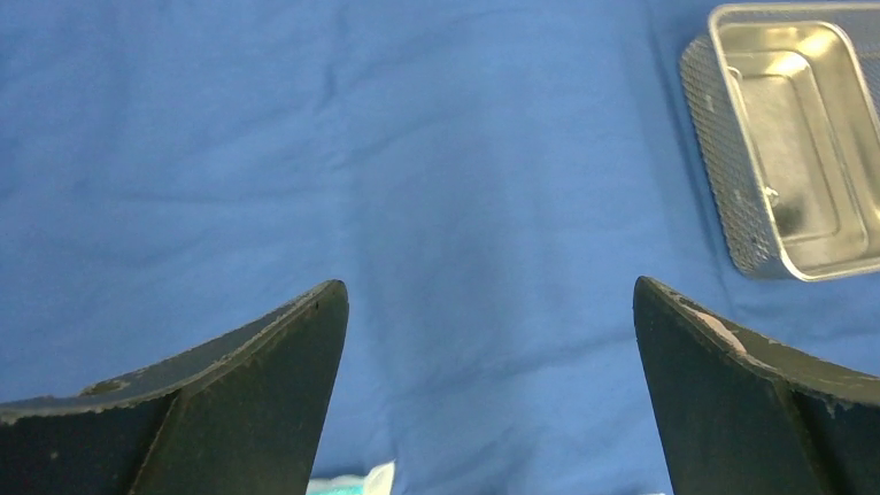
(1) How far are you from the cloth at column 400, row 129? Measure from the fingertips. Report lengths in cm.
Solution: 29.7 centimeters from the fingertips.
